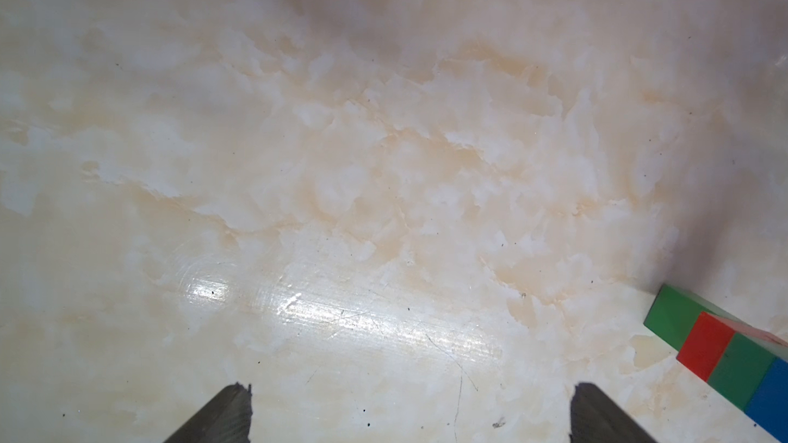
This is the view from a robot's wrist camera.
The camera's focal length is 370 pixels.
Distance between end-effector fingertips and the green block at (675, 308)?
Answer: 228 mm
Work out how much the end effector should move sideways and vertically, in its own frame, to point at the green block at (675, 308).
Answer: right: 177 mm / down: 76 mm
